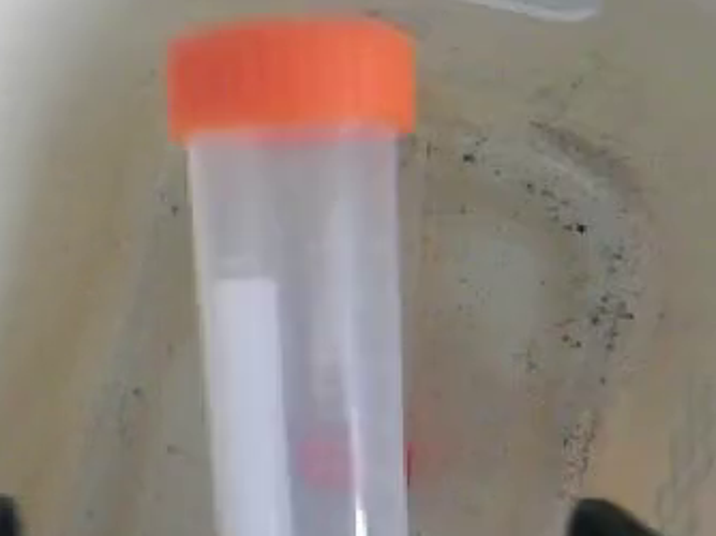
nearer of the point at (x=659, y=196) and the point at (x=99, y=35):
The point at (x=99, y=35).
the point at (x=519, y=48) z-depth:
24.0 centimeters.
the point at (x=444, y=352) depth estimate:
30.2 centimeters.
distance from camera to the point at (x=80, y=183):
28.2 centimeters.
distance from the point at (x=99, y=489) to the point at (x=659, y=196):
18.0 centimeters.
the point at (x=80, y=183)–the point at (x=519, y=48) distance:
12.1 centimeters.
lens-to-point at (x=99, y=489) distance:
31.1 centimeters.
